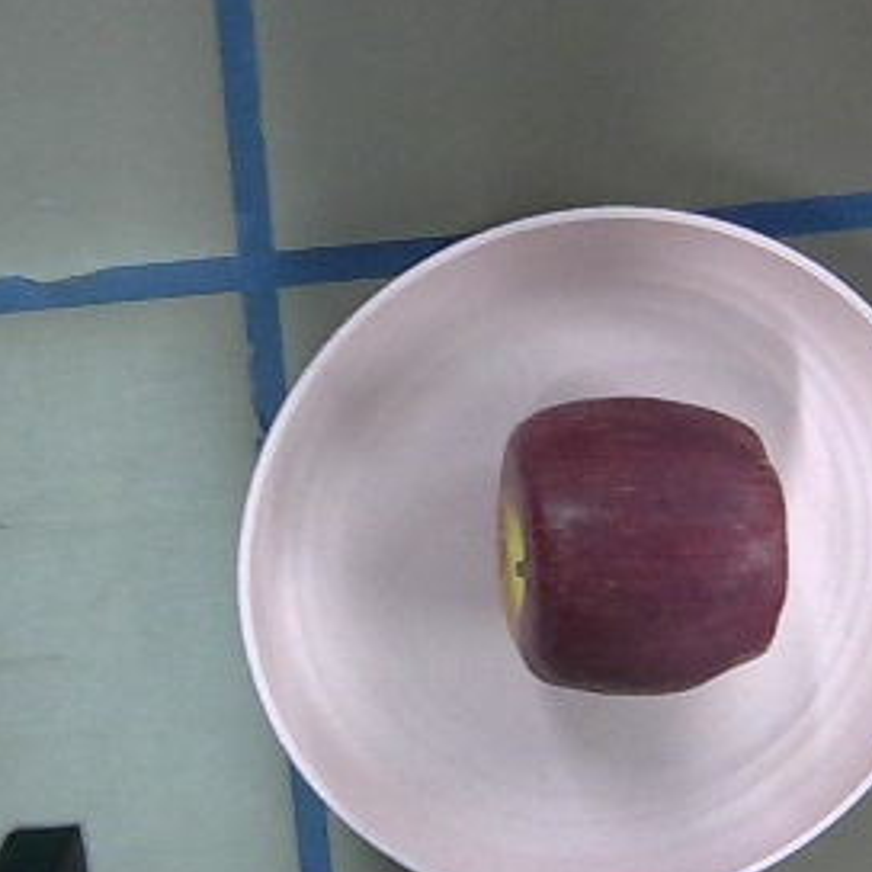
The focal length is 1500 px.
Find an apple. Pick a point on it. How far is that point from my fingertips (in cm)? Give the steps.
Where the fingertips would meet: at (537, 861), depth ≈ 15.9 cm
Apple: at (642, 517), depth ≈ 35.0 cm
Ahead = object depth − fingertip depth = 35.0 − 15.9 = 19.1 cm
Right of the fingertips ≈ 3.8 cm
Down from the fingertips ≈ -3.4 cm
Distance = √(ahead² + right² + down²) = √(19.1² + 3.8² + (-3.4)²) = 19.8 cm
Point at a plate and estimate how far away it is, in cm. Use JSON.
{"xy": [514, 790], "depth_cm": 44.0}
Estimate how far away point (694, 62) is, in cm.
40.5
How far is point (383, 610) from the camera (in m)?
0.43
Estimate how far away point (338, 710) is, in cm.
42.7
